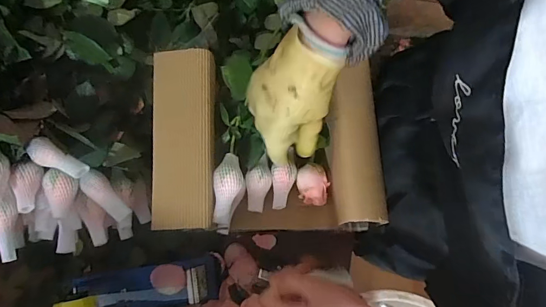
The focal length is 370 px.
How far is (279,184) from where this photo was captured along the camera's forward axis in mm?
477

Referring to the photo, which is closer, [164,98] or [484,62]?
[484,62]

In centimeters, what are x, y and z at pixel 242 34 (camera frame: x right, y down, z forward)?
(-5.1, -19.9, 62.4)

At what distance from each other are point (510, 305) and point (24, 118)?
467mm

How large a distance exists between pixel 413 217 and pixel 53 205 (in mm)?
412

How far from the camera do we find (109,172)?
1.545ft

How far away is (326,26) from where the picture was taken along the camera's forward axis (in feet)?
1.13

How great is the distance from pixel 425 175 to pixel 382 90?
148 mm

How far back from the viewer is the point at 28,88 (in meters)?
0.43

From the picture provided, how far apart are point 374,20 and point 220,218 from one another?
261mm

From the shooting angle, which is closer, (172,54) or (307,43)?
(307,43)

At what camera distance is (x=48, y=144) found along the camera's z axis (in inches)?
15.94

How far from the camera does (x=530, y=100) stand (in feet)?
0.74

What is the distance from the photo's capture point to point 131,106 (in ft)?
1.75

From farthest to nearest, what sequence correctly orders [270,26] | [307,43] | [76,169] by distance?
[270,26], [76,169], [307,43]

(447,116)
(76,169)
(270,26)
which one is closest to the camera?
(447,116)

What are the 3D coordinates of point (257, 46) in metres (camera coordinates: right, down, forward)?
(-0.022, -0.155, 0.540)

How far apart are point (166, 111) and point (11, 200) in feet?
0.62

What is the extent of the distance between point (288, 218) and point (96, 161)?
24.9 centimetres

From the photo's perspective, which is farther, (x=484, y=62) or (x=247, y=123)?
(x=247, y=123)

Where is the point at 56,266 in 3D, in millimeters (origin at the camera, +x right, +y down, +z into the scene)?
(-328, 172, 566)

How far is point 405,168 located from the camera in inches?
17.29

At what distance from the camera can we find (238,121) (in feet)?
1.56
